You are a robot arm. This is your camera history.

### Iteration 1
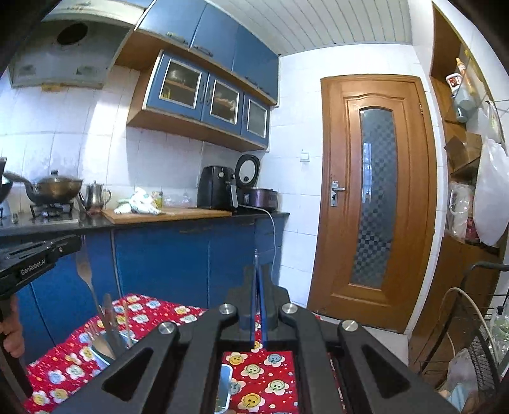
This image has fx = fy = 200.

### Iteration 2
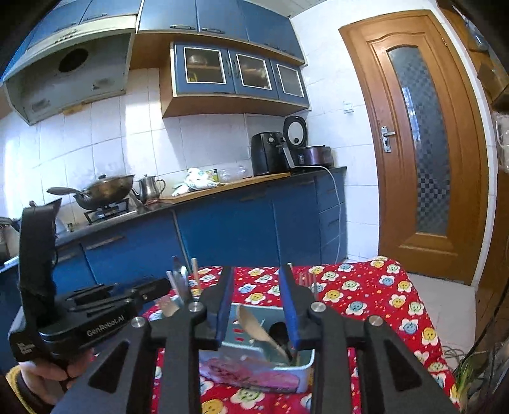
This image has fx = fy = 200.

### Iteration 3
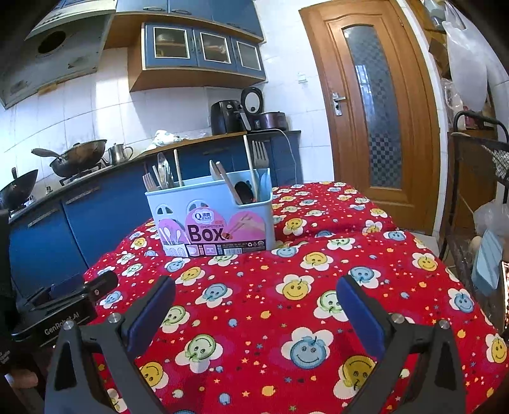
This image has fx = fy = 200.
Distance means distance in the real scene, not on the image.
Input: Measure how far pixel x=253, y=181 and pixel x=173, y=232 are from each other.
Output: 14.5 centimeters
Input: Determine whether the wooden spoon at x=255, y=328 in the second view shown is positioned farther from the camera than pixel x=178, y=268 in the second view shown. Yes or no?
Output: No
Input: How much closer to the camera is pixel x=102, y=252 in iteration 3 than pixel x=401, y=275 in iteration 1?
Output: 45.3 centimeters
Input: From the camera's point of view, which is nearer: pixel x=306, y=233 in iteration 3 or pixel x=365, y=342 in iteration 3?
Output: Pixel x=365, y=342 in iteration 3
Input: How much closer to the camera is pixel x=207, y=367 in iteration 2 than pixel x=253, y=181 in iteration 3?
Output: 10.0 centimeters
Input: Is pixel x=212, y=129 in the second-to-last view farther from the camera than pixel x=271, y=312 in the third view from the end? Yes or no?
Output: Yes
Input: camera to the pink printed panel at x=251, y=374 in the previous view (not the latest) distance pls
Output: 17.4 centimeters
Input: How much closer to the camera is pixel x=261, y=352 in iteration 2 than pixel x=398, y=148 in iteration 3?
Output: 87.3 centimeters
